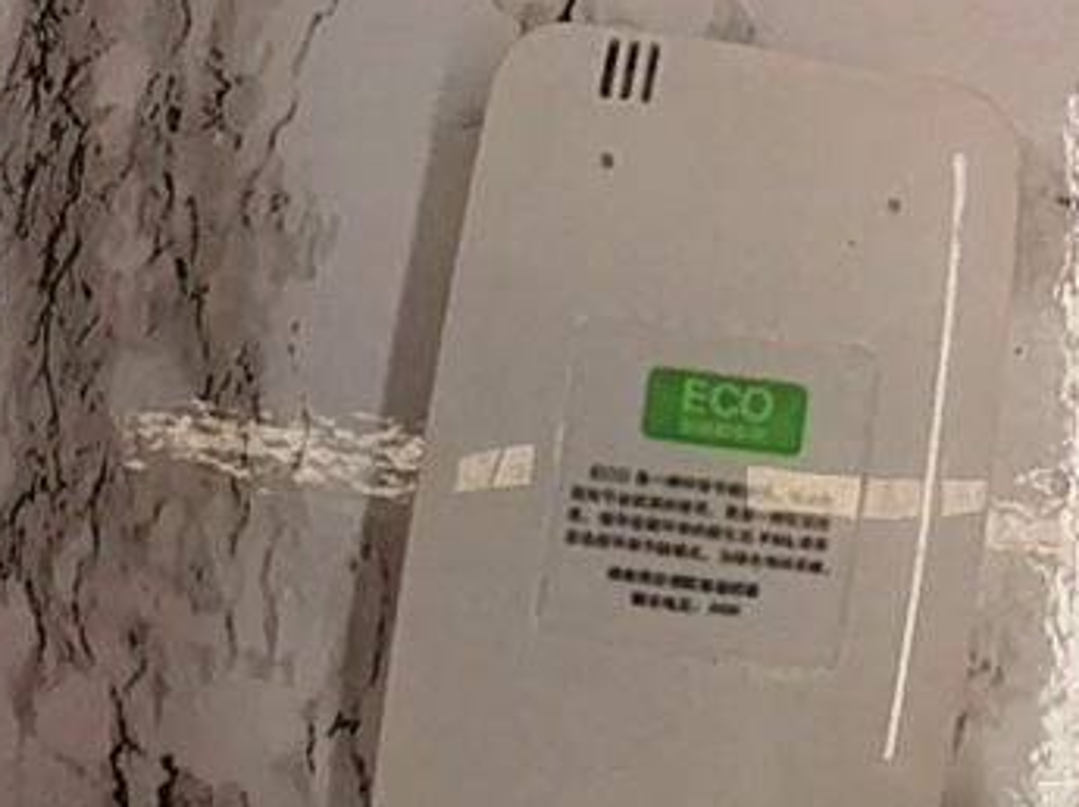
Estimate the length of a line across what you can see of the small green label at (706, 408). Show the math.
Actual span ≈ 1.5 cm
Endpoints: (645, 401), (804, 421)
Span in pixels = √((804 − 645)² + (421 − 401)²) = 160 px
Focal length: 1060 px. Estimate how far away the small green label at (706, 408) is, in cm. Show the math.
Depth = focal length × actual span ÷ span in pixels = 1060 × 1.5 ÷ 160 = 9.9 cm
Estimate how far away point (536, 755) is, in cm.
9.3
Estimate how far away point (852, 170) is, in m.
0.10
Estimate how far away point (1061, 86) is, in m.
0.12
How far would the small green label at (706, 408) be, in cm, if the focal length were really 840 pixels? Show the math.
Depth = focal length × actual span ÷ span in pixels = 840 × 1.5 ÷ 160 = 7.9 cm
